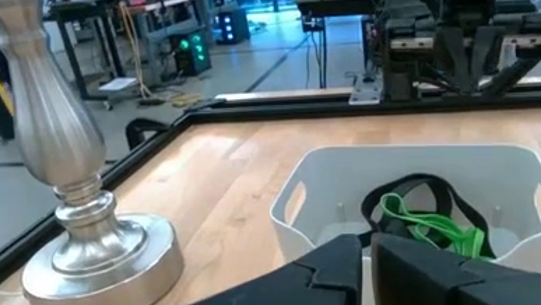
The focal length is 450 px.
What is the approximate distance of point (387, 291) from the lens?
0.09 metres

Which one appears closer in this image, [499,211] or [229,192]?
[499,211]

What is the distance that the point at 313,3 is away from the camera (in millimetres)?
1314

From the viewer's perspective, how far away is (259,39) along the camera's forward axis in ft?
15.63

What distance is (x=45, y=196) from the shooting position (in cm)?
273.6

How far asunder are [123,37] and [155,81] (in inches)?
20.42

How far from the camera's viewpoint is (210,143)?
2.371 ft

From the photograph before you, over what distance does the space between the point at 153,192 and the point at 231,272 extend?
8.61 inches

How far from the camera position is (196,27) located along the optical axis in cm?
423.6

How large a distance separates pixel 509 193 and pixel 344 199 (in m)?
0.15

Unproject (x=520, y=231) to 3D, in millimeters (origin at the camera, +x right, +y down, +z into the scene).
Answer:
(211, 67, 359)

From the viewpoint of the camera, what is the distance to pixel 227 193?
0.55m

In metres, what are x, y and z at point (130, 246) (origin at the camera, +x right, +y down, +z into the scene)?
(-0.118, 0.081, 0.397)

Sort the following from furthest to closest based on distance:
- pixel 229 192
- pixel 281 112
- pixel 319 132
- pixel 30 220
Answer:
pixel 30 220
pixel 281 112
pixel 319 132
pixel 229 192

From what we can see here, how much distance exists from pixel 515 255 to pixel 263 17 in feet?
14.80

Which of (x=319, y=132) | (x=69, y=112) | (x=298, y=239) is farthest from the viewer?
(x=319, y=132)

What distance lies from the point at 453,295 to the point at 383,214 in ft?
1.05

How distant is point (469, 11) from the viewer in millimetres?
486

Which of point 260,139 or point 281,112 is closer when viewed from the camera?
point 260,139

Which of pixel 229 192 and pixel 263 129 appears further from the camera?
pixel 263 129

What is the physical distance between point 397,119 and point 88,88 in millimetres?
3998

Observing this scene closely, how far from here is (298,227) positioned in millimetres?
385

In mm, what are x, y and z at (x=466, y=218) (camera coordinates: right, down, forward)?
(167, 57, 369)
